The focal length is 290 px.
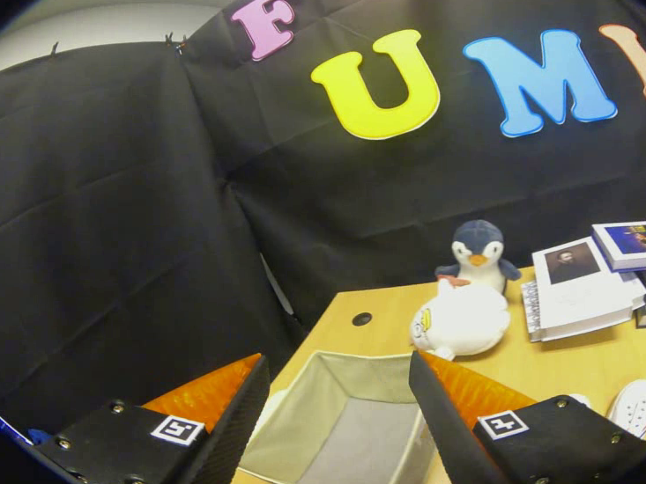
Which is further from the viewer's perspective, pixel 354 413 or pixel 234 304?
pixel 234 304

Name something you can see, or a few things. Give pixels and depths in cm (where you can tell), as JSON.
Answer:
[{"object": "white shoe", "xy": [634, 406]}, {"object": "storage box", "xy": [305, 410], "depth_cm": 36.0}, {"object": "wooden table", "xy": [559, 362], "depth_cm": 31.5}, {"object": "penguin plush", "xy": [479, 257], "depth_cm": 48.5}, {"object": "white plush", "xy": [463, 320], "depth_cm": 42.5}]

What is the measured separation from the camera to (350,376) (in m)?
0.393

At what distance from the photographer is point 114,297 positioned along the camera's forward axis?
622 mm

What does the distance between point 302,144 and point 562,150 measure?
2.386ft

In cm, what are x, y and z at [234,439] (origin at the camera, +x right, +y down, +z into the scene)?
(-3.5, 8.6, 8.2)

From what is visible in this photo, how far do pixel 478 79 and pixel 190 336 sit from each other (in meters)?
1.137

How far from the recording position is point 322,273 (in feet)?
3.322

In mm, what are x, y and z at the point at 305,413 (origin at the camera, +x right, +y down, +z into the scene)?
(-30, 290, 357)

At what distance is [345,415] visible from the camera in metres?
0.413

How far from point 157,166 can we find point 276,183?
40.1cm

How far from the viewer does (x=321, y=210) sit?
35.50 inches

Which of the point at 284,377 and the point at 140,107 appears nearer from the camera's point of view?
the point at 284,377

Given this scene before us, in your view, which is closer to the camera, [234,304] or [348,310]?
[348,310]

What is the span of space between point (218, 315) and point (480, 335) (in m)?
0.771

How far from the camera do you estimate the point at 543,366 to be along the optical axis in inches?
12.97

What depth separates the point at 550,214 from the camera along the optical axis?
1.900 ft

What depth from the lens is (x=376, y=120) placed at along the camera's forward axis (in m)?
0.690
